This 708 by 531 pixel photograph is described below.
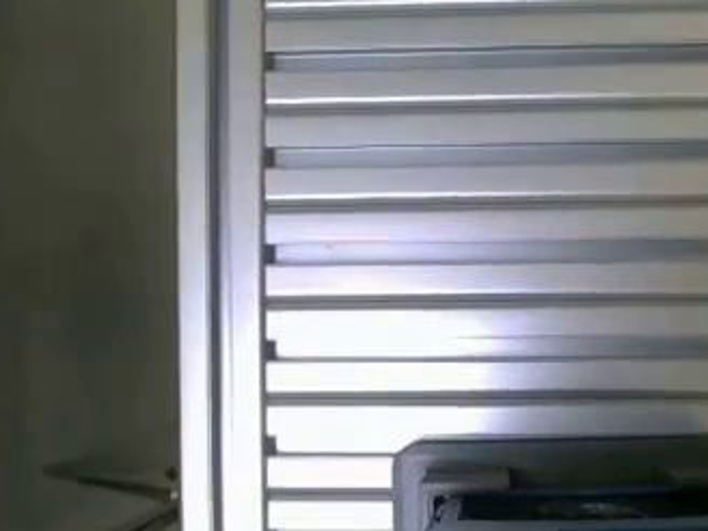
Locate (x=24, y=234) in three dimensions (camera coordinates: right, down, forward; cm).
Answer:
(-46.5, -4.0, 128.6)

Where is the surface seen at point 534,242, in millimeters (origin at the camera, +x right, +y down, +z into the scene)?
(74, -9, 345)

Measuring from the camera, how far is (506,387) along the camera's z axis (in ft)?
1.117

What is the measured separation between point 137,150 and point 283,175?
0.949 m

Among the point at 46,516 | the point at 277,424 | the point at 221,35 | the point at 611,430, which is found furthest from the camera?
the point at 46,516

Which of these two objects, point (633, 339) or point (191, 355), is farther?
point (191, 355)

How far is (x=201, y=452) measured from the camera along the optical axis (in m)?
0.359

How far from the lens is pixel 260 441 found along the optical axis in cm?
35.6

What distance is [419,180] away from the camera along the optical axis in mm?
357

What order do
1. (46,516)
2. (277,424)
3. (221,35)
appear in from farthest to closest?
(46,516)
(221,35)
(277,424)

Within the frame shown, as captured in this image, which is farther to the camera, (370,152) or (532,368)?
(370,152)

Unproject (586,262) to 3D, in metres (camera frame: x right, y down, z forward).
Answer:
(0.094, -0.002, 0.340)

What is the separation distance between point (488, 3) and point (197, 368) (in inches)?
7.60

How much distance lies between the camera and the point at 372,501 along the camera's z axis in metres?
0.345

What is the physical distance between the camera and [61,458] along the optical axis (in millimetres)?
1241

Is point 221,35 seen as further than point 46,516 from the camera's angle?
No

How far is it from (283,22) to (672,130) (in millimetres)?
167

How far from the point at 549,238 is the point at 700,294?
65 mm

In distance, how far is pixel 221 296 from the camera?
0.370 m

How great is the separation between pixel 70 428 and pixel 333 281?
3.261ft

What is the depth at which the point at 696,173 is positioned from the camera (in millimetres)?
336

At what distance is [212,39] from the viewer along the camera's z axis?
1.243ft

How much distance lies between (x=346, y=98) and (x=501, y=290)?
103mm
